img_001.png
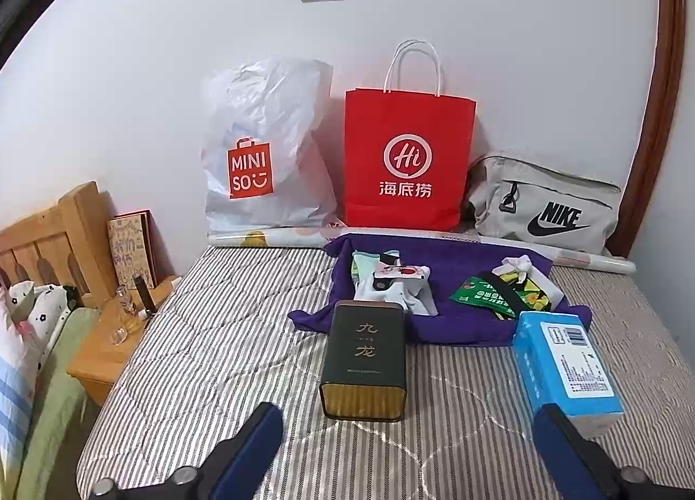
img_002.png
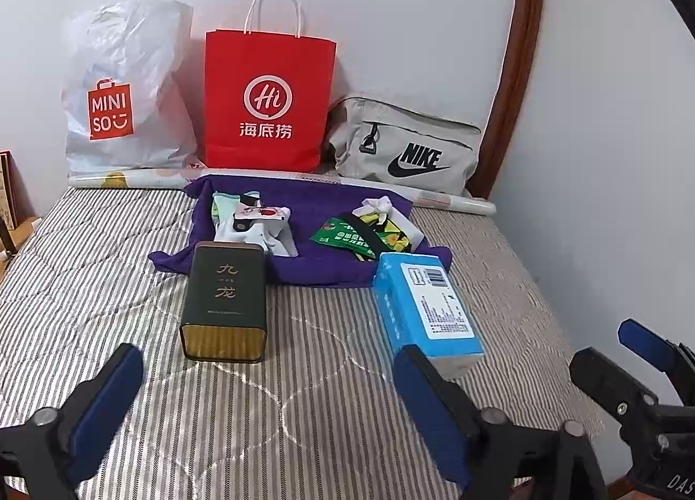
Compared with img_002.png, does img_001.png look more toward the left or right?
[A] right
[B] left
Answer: B
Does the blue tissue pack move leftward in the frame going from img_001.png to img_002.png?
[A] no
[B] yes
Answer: B
